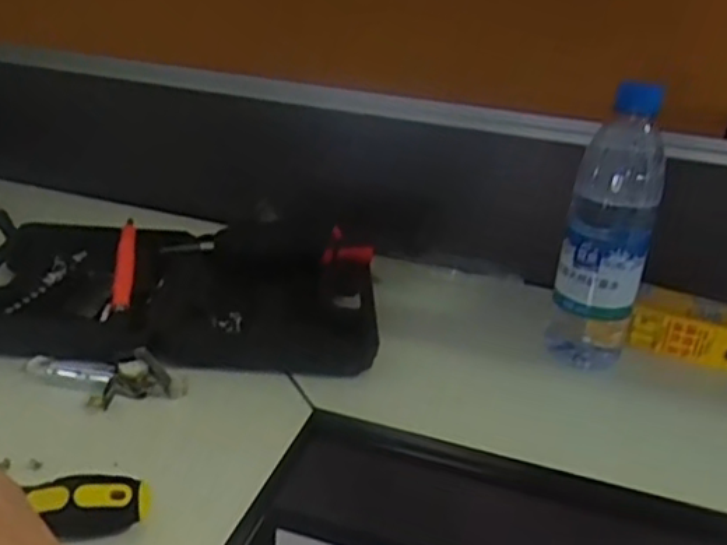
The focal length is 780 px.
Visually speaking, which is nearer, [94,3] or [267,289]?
[267,289]

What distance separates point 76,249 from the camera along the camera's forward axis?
2.360 ft

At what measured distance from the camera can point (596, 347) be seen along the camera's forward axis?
0.65 meters

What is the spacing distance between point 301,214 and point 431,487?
374 millimetres

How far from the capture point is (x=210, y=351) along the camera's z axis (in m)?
0.61

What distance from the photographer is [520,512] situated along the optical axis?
0.54 metres

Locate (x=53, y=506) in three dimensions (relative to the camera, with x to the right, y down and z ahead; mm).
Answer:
(-164, 124, 405)

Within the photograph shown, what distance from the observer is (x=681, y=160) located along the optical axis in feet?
2.26

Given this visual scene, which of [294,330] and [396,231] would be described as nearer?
[294,330]

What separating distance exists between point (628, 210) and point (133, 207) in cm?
54.7

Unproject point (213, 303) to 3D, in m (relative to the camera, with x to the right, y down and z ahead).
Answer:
(-0.125, 0.026, 0.645)

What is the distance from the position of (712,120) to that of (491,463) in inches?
13.65

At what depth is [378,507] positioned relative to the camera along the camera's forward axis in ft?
1.97

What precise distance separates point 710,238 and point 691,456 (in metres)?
0.17

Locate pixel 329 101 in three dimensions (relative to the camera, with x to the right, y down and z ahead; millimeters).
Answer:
(-34, -168, 767)

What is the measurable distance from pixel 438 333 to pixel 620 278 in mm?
156

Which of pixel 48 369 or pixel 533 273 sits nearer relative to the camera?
pixel 48 369

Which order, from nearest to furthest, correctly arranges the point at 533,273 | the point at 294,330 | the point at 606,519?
the point at 606,519
the point at 294,330
the point at 533,273

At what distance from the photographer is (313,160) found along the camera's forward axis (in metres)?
0.78

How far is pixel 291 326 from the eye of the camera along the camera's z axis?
639mm

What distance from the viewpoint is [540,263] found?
29.57 inches

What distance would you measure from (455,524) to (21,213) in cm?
60.9

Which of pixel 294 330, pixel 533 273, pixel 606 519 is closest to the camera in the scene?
pixel 606 519
